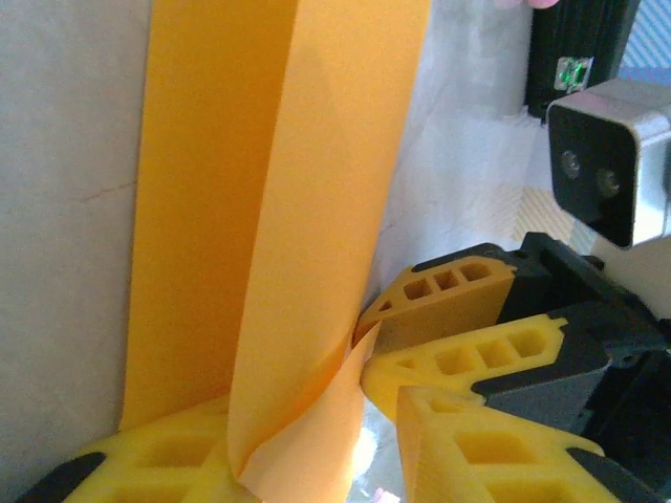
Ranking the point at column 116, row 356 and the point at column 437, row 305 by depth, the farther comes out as the point at column 437, row 305.
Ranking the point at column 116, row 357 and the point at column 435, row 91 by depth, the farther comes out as the point at column 435, row 91.
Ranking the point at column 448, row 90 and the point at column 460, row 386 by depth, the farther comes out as the point at column 448, row 90.
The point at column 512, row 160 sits four hundred ten millimetres from the camera.
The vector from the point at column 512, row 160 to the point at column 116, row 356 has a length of four hundred twenty millimetres.
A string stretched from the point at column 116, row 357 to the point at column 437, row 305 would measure one hundred eleven millimetres.
